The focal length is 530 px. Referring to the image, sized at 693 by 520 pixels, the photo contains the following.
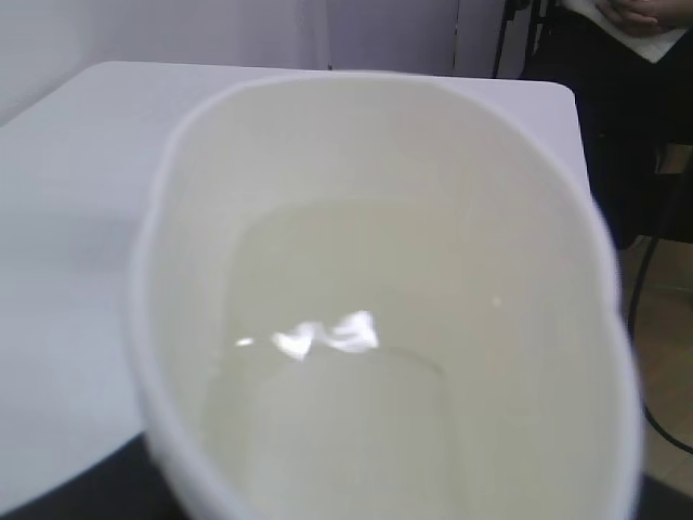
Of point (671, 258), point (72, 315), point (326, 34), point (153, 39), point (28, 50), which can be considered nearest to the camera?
point (72, 315)

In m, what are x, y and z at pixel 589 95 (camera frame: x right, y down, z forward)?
(0.530, -0.319, 1.171)

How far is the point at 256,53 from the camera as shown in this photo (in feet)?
4.069

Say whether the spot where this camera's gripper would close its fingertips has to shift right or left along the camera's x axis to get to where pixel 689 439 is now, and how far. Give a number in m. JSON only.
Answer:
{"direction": "right", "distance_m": 0.703}

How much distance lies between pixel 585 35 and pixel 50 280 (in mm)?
1130

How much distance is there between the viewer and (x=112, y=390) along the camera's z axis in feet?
1.030

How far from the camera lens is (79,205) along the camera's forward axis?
1.525 feet

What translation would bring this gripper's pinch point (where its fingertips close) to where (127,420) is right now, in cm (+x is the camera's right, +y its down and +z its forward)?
(-12.4, 6.7, 17.7)

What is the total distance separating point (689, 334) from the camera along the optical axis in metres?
1.305

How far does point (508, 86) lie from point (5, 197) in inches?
20.30

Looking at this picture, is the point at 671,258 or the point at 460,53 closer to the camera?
the point at 671,258

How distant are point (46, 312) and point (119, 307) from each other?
0.164ft

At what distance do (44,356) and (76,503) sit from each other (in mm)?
316

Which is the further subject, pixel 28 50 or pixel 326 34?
pixel 326 34

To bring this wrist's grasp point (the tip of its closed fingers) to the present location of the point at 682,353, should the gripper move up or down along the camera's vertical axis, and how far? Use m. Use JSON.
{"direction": "down", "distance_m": 0.230}

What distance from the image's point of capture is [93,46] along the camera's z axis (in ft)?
2.388

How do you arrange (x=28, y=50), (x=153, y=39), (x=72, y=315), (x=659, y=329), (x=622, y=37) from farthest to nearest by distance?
1. (x=659, y=329)
2. (x=622, y=37)
3. (x=153, y=39)
4. (x=28, y=50)
5. (x=72, y=315)

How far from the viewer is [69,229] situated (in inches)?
17.26

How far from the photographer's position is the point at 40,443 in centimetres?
29.0

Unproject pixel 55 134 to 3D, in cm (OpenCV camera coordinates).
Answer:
(-30.6, -11.3, 56.7)

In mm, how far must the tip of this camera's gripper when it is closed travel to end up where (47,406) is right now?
263

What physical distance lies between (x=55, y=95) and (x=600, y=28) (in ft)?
3.300

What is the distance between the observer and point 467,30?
5.703 ft

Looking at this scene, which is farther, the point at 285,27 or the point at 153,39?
the point at 285,27

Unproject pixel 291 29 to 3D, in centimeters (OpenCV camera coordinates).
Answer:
(-14.8, -57.5, 144.7)

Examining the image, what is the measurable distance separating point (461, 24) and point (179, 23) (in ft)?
3.669

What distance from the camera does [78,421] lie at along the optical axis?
298 millimetres
